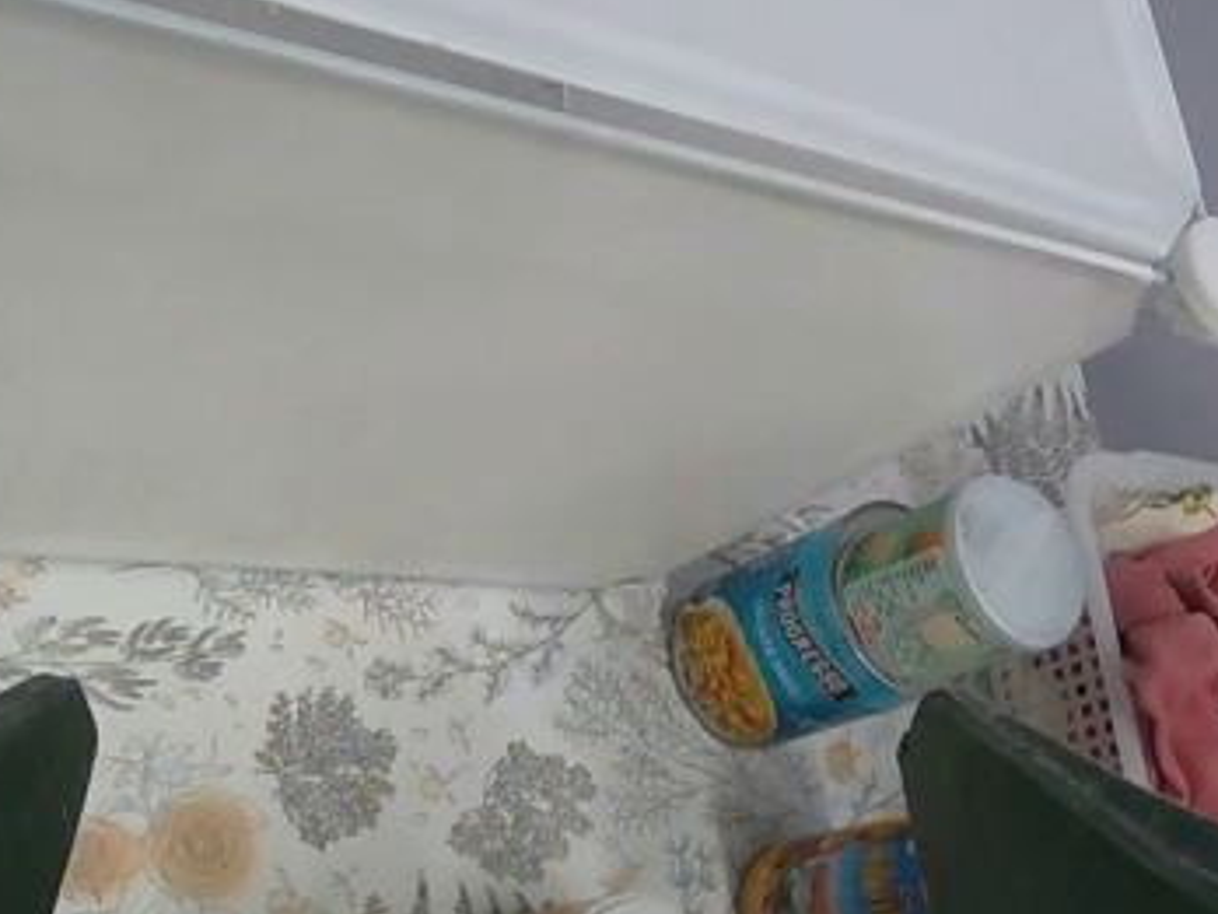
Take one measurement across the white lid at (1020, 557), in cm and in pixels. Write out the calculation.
Physical span ≈ 6.8 cm
Edge pixels: (980, 476), (1061, 639)
Span in the image = √((1061 − 980)² + (639 − 476)²) = 182 px
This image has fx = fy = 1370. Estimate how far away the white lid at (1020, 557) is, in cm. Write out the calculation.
Distance = focal length × physical span / span in the image = 1370 × 6.8 / 182 = 51.2 cm
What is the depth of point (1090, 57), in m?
0.381
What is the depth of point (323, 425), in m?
0.414
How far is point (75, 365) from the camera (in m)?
0.358
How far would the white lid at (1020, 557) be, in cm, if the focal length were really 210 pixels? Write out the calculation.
Distance = focal length × physical span / span in the image = 210 × 6.8 / 182 = 7.8 cm
